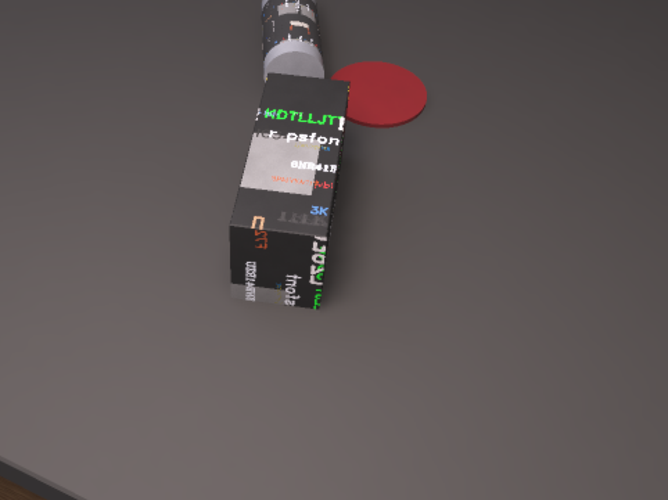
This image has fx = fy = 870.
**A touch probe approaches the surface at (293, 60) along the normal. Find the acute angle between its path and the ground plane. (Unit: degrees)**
0 degrees

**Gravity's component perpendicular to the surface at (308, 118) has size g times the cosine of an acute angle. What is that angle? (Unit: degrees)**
0 degrees

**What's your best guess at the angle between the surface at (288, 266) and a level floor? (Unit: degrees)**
90 degrees

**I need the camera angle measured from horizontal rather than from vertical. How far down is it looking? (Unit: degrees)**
48 degrees

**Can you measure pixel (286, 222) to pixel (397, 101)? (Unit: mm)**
241 millimeters

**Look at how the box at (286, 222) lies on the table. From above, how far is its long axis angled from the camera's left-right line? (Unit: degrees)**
84 degrees

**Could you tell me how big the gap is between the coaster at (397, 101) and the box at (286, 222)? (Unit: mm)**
42 millimeters

